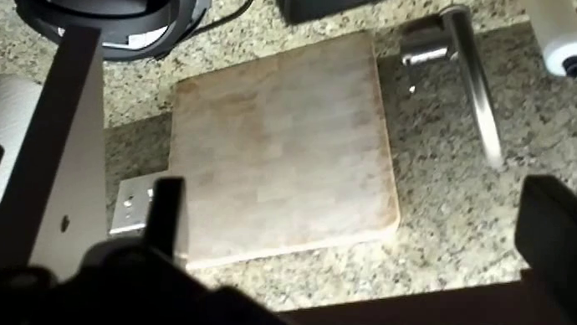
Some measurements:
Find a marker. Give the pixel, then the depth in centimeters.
can't see any marker
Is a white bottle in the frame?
yes
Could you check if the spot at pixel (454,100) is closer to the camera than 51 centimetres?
no
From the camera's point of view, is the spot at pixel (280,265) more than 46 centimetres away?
yes
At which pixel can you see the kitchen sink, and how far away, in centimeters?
kitchen sink not found
